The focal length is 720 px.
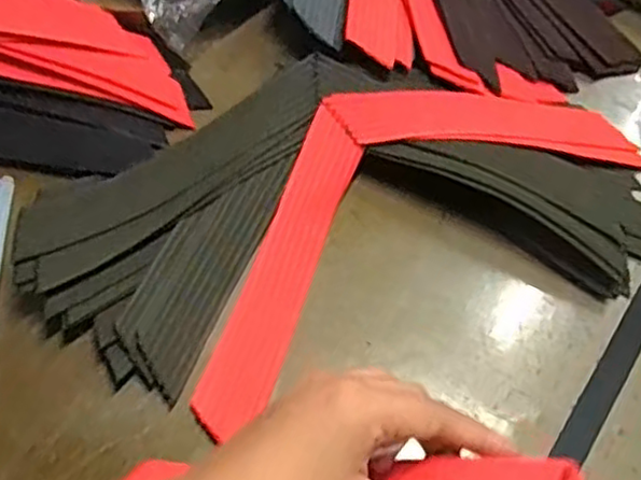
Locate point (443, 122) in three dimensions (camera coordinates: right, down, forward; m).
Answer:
(0.075, -0.072, 0.440)

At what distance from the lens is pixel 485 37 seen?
47.1 cm

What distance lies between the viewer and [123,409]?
0.367m

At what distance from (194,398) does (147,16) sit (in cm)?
26.0

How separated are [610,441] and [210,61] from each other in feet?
1.133

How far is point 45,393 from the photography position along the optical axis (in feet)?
1.207

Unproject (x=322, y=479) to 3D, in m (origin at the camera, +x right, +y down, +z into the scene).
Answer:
(0.001, 0.084, 0.254)

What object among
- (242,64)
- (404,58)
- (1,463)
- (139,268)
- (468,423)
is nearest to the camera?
(468,423)

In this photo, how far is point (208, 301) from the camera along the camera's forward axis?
0.396 meters

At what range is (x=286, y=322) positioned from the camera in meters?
0.397

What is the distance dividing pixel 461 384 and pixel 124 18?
0.320 meters

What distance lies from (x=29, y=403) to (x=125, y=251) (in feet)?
0.301

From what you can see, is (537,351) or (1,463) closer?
(1,463)

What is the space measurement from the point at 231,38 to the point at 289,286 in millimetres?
206

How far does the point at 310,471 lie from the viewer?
0.253m

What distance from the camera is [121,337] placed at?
1.227 feet

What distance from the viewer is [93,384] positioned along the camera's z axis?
371 millimetres

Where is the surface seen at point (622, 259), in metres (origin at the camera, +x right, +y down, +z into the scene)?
(0.175, 0.012, 0.417)

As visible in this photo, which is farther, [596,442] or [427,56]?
[427,56]

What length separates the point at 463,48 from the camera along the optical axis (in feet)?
1.501

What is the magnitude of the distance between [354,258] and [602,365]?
14.9cm

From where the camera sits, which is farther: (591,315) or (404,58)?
(404,58)

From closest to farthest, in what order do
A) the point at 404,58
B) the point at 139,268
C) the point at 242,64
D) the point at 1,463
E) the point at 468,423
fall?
the point at 468,423
the point at 1,463
the point at 139,268
the point at 404,58
the point at 242,64
